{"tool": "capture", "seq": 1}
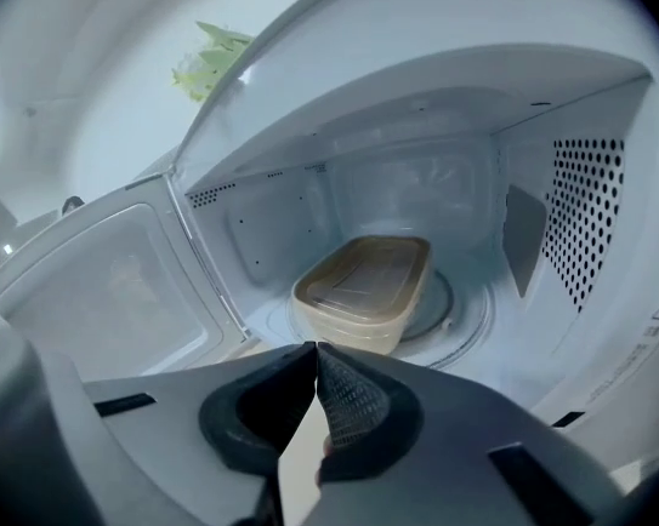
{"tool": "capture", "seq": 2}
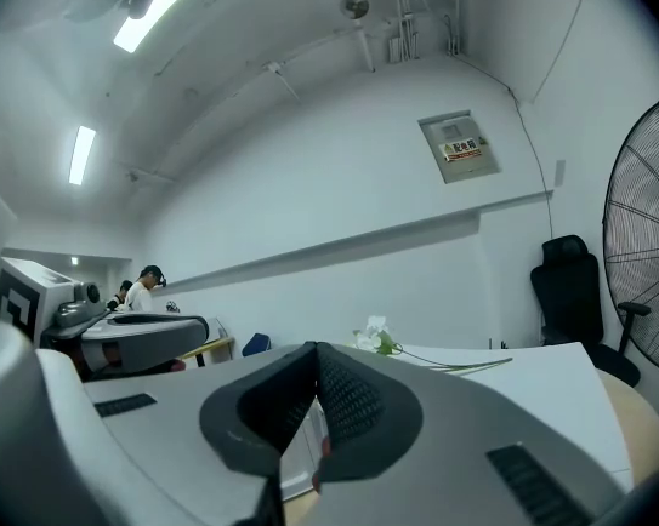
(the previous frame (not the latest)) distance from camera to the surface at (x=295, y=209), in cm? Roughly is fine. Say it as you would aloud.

Twenty-nine centimetres.

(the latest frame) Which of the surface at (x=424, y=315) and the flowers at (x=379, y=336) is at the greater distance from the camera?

The surface at (x=424, y=315).

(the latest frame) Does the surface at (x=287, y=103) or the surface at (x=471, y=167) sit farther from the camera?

The surface at (x=287, y=103).

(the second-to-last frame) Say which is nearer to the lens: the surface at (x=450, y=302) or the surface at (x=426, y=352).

The surface at (x=426, y=352).

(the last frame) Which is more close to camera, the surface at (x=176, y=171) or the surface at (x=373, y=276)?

The surface at (x=373, y=276).

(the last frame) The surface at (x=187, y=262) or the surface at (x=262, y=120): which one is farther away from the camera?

The surface at (x=187, y=262).

